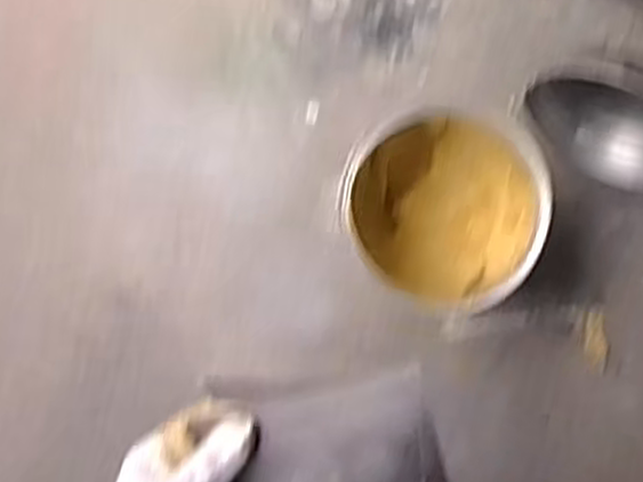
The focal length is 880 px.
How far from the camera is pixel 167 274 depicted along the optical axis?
81.4cm

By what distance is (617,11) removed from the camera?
76.7 cm

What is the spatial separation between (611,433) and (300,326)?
0.970 feet

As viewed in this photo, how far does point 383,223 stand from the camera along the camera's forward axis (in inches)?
30.50

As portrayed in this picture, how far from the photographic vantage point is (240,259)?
32.04 inches

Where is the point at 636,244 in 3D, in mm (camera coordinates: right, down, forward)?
(281, 3, 769)

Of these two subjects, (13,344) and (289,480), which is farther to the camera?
(13,344)

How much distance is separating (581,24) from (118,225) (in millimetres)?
452

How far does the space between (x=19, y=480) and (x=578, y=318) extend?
521 millimetres

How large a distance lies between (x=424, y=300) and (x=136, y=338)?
0.856ft

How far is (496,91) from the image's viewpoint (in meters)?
0.776

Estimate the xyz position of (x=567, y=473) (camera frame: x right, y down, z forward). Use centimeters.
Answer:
(21.9, 20.8, 77.1)

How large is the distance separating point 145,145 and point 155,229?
0.075 metres

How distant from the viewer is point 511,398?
778 millimetres

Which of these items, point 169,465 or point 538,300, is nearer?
point 169,465

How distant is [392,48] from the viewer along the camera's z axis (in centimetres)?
79.3

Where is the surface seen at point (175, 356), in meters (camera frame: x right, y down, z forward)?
(-0.131, 0.105, 0.810)

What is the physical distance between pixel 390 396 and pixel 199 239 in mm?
380

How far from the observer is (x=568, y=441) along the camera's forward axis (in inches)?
30.41

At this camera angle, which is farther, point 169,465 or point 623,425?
point 623,425

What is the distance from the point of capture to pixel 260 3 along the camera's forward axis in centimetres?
81.0
